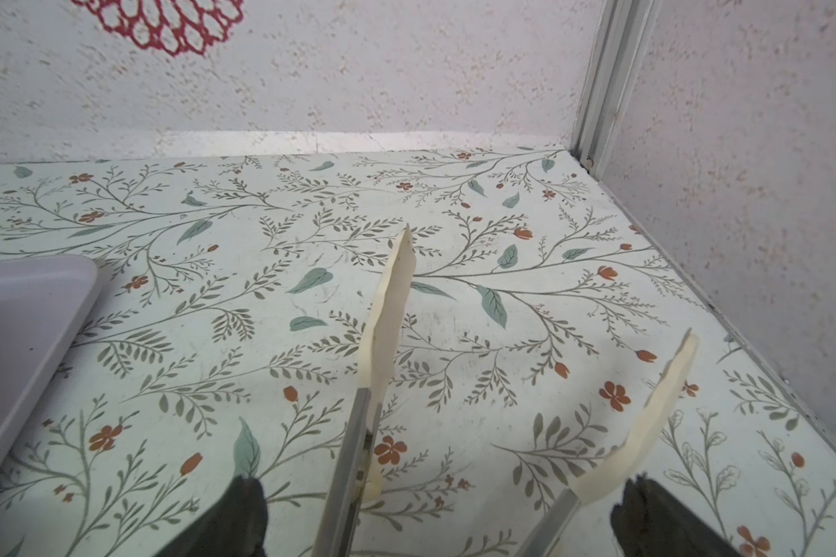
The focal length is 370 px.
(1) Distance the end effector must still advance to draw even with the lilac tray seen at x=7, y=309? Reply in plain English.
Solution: Only counting the approach direction, the lilac tray seen at x=7, y=309 is forward of the fingertip plane by 0.140 metres.
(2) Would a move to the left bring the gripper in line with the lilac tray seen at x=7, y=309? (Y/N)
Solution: Y
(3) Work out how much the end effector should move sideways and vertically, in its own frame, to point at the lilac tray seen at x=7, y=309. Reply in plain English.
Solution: The sideways and vertical offset from the gripper's axis to the lilac tray seen at x=7, y=309 is 0.269 metres to the left and 0.027 metres down.
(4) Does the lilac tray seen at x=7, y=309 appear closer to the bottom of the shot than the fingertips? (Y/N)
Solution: N.
